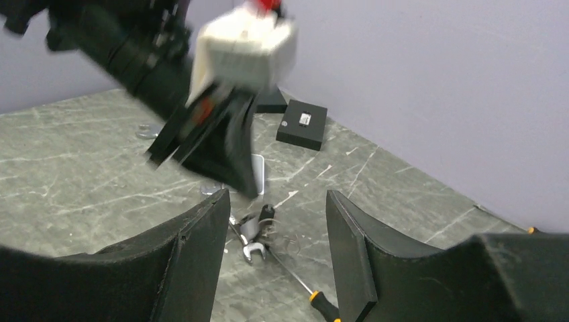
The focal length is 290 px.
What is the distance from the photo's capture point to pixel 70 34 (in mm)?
198

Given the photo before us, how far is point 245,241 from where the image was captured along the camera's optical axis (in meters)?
0.427

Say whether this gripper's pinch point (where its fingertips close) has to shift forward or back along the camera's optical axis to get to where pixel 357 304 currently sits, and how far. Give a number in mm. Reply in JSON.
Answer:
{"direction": "back", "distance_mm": 65}

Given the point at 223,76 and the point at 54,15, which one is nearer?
the point at 223,76

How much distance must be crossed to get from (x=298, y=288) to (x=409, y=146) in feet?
1.387

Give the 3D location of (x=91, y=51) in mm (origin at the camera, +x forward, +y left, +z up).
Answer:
(201, 139, 76)

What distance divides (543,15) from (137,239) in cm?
60.4

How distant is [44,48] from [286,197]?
21.97 inches

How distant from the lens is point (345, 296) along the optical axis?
10.1 cm

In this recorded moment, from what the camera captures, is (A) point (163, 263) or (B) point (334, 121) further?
(B) point (334, 121)

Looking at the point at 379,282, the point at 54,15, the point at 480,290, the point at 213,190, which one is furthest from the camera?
the point at 213,190

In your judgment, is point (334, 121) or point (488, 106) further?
point (334, 121)

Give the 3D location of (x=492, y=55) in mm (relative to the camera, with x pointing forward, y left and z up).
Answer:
(495, -348, 179)

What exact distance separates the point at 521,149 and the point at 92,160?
0.761m

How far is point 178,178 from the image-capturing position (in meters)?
0.504

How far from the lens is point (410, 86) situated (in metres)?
0.605

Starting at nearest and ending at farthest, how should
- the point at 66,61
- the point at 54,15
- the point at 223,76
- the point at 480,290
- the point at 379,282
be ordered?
the point at 480,290 < the point at 379,282 < the point at 223,76 < the point at 54,15 < the point at 66,61

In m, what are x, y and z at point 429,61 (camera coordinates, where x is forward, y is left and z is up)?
(0.563, -0.271, 0.191)

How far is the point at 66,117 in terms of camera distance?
57.8 centimetres

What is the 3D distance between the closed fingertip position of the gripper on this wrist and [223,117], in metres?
0.086

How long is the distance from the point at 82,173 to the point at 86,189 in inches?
1.56

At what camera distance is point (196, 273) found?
9.6 cm

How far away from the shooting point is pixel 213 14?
820 mm

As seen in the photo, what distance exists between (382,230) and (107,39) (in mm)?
215

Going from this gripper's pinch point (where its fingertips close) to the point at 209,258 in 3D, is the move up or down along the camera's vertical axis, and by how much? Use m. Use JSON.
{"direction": "down", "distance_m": 0.019}

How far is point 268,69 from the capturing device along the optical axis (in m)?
0.159

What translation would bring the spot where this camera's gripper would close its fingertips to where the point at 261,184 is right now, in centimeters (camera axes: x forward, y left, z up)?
(35.3, 4.3, -2.3)
